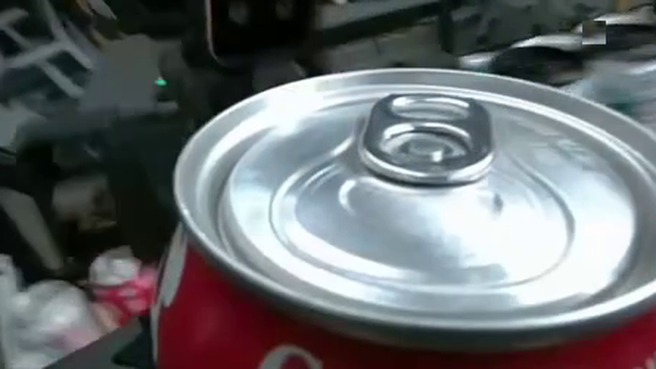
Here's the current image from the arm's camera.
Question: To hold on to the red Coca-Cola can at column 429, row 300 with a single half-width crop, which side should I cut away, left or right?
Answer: Left.

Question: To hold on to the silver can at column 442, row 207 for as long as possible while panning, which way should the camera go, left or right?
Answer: Right.

